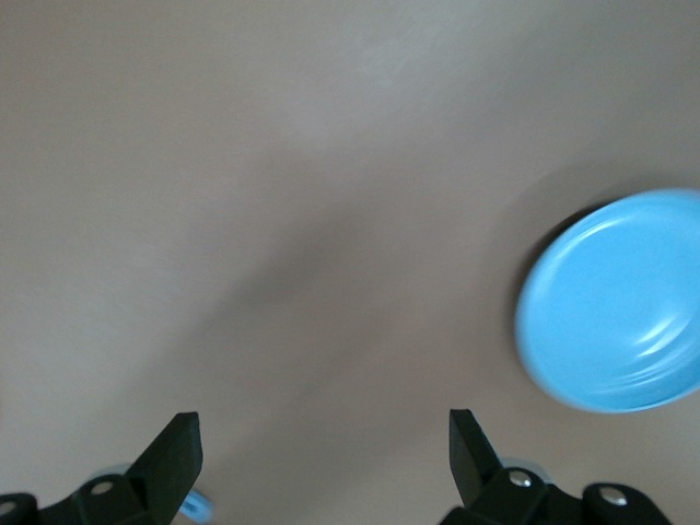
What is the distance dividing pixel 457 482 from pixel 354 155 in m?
0.258

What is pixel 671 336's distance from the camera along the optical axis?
378mm

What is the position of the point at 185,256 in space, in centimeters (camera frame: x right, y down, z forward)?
(-14.3, -0.7, 36.2)

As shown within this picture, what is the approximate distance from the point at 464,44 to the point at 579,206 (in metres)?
0.161

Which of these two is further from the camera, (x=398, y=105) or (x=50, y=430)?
(x=50, y=430)

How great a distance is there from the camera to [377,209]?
1.151 feet

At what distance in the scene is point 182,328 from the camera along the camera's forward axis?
38.2 cm

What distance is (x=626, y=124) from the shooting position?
332mm

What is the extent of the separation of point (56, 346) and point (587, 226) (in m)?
0.478

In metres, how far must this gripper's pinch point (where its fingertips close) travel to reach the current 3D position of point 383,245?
0.214

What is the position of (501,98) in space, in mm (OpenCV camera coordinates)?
(115, -128, 326)

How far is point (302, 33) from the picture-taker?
12.26 inches

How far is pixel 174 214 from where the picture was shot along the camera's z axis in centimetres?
35.1

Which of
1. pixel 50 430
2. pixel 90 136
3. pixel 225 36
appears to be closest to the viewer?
pixel 225 36

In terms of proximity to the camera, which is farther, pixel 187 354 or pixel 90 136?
pixel 187 354

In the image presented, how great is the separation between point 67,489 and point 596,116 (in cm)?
60.9

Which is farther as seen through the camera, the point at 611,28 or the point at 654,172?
the point at 654,172

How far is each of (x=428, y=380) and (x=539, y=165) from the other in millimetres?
213

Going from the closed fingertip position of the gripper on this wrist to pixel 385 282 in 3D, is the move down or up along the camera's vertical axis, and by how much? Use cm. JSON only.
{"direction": "up", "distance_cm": 4.4}

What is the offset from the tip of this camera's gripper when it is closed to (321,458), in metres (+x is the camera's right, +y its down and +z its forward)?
(-0.021, 0.136, 0.261)

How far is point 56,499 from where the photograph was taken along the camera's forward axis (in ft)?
1.436

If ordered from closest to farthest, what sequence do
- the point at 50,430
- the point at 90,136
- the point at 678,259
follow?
the point at 90,136
the point at 678,259
the point at 50,430

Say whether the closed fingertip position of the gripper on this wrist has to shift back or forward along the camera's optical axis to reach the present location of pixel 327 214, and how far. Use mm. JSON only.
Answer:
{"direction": "forward", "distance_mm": 188}

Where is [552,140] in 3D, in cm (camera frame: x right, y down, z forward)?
(16.0, -9.9, 33.5)

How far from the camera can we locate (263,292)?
1.221 feet

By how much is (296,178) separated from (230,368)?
18.7 centimetres

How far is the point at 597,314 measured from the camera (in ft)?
1.227
